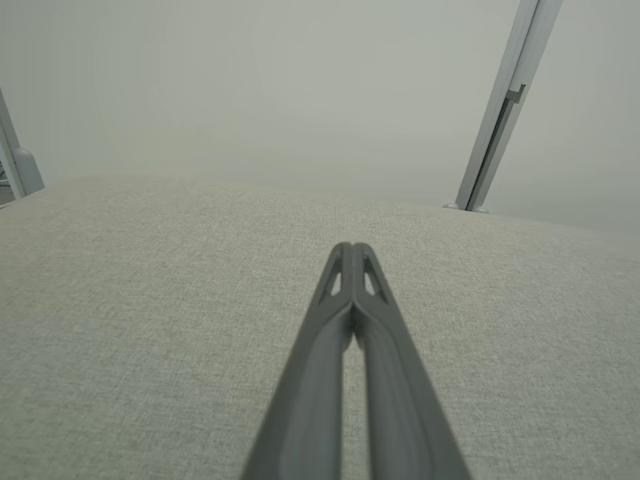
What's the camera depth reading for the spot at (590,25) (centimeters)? It's roughly 48.2 cm from the lens.
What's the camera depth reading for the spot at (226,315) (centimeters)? It's roughly 23.7 cm from the lens.
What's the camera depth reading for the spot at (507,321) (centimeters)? It's roughly 23.6 cm from the lens.
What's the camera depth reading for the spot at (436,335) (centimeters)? It's roughly 22.4 cm from the lens.
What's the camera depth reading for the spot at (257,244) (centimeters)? It's roughly 30.8 cm from the lens.
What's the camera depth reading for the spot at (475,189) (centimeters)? It's roughly 68.5 cm from the lens.
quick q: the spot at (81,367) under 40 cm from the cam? yep
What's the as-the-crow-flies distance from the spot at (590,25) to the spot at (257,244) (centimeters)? Straight line: 66.4 cm.
